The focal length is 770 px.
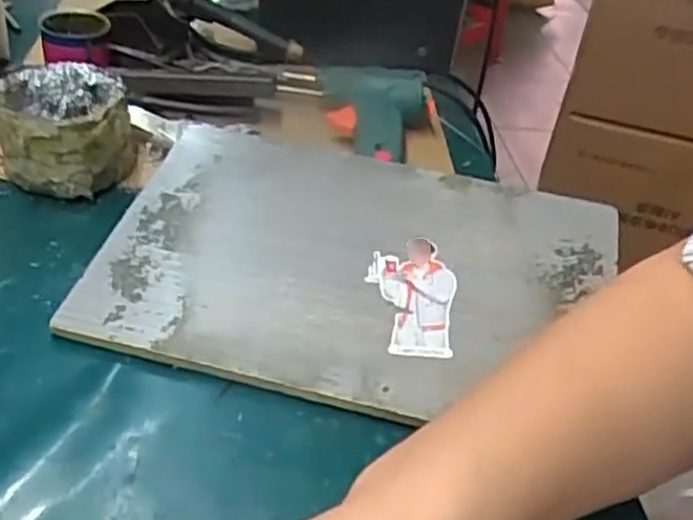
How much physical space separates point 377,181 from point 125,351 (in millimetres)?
198

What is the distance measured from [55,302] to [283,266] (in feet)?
0.429

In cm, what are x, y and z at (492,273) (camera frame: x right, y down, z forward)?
(8.6, 0.8, 45.7)

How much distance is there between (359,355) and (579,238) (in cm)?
17.0

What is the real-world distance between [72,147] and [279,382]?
213mm

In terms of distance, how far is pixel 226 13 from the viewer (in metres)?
0.630

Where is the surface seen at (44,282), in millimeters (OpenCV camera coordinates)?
(-176, 13, 445)

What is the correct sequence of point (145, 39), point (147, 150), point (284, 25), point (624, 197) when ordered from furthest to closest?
1. point (624, 197)
2. point (284, 25)
3. point (145, 39)
4. point (147, 150)

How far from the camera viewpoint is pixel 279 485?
0.355m

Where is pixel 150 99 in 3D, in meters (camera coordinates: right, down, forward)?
(-0.147, -0.121, 0.575)

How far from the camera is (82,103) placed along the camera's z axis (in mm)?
494

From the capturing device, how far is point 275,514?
1.129 feet

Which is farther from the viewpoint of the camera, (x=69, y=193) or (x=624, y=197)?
(x=624, y=197)

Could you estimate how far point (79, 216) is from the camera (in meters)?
0.505

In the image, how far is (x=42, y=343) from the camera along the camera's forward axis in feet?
1.344

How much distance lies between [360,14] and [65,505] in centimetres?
61.2

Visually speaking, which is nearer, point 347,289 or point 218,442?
point 218,442

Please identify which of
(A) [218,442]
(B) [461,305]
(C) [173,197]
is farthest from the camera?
(C) [173,197]

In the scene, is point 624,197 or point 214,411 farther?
point 624,197

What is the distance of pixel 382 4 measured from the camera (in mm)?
785

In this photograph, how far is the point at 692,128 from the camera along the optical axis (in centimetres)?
147.7

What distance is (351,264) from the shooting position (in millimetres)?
453

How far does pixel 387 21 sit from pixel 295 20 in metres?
0.099
